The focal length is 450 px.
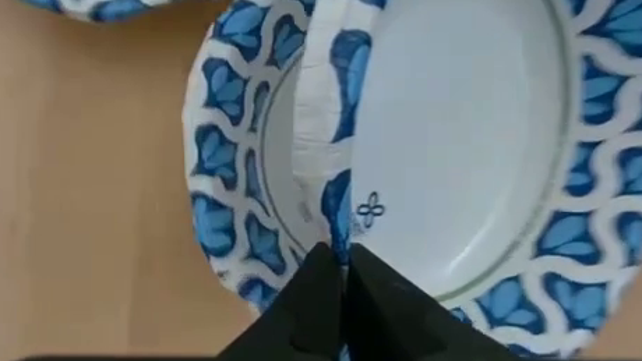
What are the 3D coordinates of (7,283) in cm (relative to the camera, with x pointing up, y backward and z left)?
(-4.8, -19.9, 14.5)

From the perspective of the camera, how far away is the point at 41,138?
203 mm

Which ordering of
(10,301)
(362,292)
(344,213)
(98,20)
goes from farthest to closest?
(10,301)
(98,20)
(344,213)
(362,292)

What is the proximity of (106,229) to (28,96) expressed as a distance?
71 mm

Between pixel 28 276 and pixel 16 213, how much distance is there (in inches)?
1.17

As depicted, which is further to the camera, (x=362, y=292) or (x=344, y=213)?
(x=344, y=213)

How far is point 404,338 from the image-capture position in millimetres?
65

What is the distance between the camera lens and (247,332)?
0.207 ft

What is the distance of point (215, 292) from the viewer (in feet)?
0.699

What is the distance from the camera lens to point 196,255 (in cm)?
21.2

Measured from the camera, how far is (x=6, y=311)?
0.198 metres

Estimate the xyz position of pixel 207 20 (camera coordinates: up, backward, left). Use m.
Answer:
(0.076, -0.216, 0.055)

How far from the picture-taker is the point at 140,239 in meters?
0.208

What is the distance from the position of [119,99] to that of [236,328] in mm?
122

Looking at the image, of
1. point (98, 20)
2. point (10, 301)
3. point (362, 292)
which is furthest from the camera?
point (10, 301)

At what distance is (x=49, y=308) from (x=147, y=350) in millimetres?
49

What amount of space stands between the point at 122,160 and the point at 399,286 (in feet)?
0.551

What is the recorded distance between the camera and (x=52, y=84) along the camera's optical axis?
20.4cm

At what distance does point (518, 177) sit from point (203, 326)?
0.515 feet

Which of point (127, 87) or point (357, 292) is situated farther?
point (127, 87)

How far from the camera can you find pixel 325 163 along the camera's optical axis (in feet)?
0.339

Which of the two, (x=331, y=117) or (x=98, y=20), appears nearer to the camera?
(x=331, y=117)

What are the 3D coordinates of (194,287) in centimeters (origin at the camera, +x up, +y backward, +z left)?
(-5.1, -21.2, 6.0)
